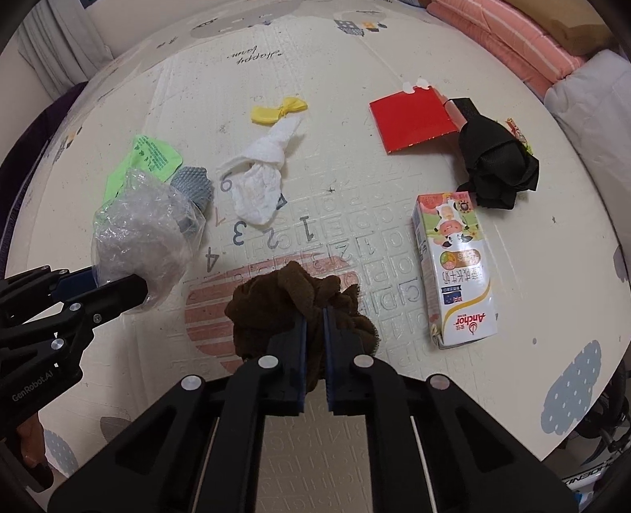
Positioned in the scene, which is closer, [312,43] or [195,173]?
[195,173]

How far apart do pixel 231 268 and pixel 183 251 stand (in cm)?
9.5

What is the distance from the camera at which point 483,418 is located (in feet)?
0.153

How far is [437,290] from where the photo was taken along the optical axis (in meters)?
0.162

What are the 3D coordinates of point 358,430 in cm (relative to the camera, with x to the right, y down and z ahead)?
(3.6, 14.4, 16.5)

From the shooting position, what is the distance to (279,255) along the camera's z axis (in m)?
0.218

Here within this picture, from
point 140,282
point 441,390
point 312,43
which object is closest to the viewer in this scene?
point 441,390

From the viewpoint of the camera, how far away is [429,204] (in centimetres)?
18.1

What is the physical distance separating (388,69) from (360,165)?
0.737 feet

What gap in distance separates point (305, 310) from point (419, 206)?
0.127 m

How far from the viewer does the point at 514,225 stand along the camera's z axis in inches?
8.22

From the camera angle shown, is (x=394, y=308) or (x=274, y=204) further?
(x=274, y=204)

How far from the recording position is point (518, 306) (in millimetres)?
182

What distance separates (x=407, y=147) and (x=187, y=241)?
0.242m

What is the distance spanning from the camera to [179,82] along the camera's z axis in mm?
335

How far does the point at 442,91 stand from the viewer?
28.3 cm

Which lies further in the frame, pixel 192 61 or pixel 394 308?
pixel 192 61

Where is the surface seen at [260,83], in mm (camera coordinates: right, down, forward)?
(-84, -266, 305)

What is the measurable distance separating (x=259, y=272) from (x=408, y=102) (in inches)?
9.94

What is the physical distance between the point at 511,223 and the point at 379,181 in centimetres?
16.2

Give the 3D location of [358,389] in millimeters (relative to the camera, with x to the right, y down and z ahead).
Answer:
(14, 42, 69)

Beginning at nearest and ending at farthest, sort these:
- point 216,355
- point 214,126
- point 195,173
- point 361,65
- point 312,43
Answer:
point 216,355, point 195,173, point 214,126, point 361,65, point 312,43

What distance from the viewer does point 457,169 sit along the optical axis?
0.233 metres
